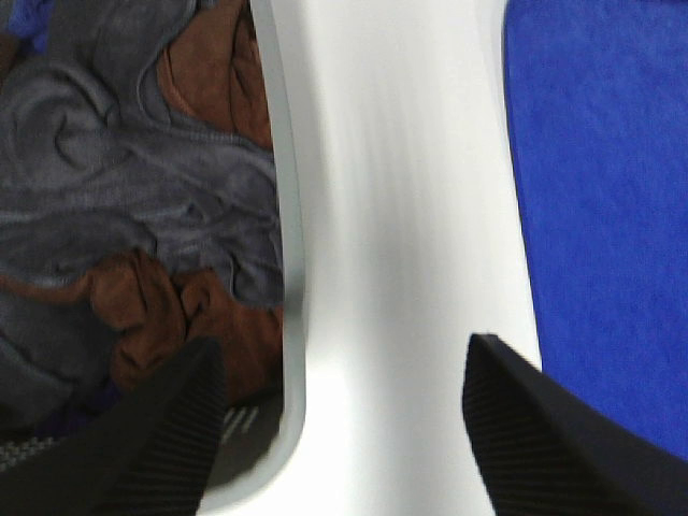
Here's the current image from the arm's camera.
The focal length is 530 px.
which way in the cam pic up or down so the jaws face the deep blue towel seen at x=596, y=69 Up.
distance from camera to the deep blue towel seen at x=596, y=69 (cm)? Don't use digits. Forty-four centimetres.
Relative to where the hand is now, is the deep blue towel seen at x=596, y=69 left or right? Right.
